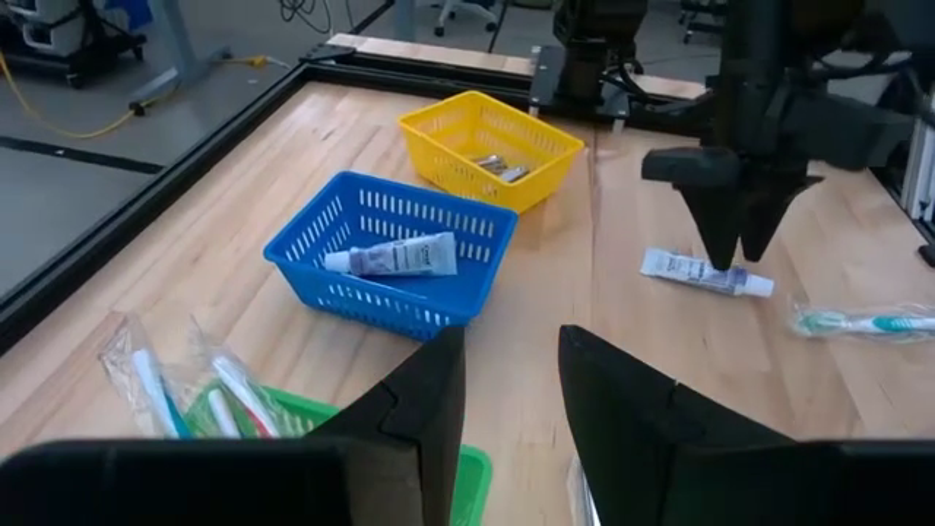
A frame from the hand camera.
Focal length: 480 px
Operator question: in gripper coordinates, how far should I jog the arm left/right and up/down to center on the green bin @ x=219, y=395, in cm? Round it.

left by 13 centimeters, then down by 8 centimeters

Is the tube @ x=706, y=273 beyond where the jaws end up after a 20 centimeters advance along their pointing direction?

yes

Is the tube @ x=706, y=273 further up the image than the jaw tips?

yes

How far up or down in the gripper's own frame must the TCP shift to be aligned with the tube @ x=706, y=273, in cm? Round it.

down by 9 centimeters

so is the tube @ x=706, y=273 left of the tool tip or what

no

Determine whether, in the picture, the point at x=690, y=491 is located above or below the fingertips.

below

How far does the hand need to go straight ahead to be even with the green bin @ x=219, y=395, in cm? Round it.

10 centimeters

